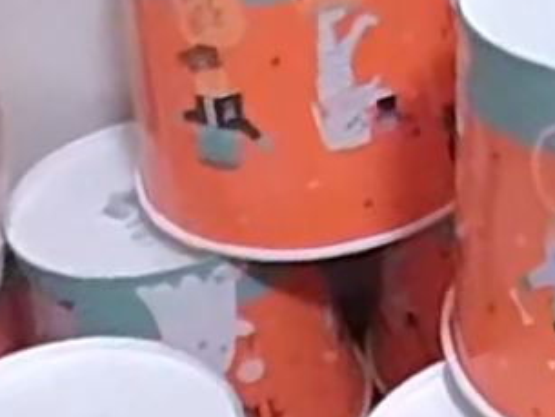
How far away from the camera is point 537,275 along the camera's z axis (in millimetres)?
411

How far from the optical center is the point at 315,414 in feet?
2.04

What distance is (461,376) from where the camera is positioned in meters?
0.48

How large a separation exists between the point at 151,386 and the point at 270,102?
4.59 inches

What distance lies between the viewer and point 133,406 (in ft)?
1.68

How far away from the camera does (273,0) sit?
502 millimetres

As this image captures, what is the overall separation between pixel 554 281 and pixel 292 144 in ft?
0.50

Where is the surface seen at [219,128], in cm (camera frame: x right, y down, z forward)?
(-2.3, -3.2, 53.7)

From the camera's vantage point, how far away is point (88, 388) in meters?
0.52

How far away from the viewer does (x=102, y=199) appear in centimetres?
63.2

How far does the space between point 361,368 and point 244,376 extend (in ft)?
0.38

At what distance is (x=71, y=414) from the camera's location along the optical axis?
1.683ft

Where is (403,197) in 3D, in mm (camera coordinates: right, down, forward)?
(51, -4, 547)

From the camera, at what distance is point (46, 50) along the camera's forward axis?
2.554 feet

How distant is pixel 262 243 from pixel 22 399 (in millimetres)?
112

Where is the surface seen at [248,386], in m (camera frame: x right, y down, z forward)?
(-0.012, 0.078, 0.597)
